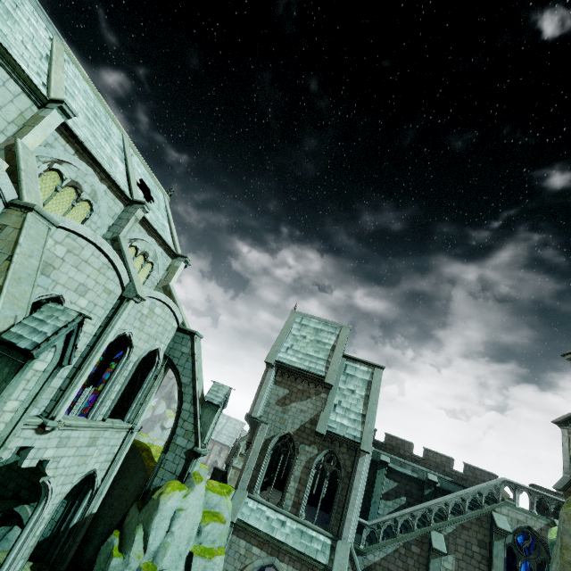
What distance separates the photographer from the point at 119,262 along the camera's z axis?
13484 mm

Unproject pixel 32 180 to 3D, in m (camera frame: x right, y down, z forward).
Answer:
(-8.94, -3.70, 10.09)

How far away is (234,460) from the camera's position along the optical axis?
39.4m

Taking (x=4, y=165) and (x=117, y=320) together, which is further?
(x=117, y=320)

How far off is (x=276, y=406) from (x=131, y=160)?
20394 millimetres

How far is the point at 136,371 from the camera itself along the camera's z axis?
60.5ft

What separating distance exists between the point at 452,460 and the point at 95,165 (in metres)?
32.9

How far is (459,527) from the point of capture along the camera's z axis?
17.3 m

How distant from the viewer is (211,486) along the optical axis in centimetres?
1728

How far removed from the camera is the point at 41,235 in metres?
8.91

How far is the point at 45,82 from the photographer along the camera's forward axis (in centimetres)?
1267

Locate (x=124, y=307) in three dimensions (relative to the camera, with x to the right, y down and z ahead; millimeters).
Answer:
(-7804, 1059, 13836)

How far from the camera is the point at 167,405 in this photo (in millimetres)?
79000

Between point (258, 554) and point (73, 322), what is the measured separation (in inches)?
727

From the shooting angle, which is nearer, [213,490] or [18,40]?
[18,40]

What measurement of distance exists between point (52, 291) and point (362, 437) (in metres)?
19.3

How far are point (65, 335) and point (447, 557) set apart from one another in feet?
75.8

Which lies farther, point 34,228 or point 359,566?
point 359,566

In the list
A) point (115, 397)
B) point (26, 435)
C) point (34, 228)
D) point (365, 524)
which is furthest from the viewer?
point (365, 524)

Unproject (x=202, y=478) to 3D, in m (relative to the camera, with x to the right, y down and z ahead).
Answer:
(-4.48, 10.37, 15.32)

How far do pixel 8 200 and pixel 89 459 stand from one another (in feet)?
42.1

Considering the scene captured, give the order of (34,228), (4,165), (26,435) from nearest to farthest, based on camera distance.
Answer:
(34,228) < (4,165) < (26,435)

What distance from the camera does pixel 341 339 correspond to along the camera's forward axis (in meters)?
24.1
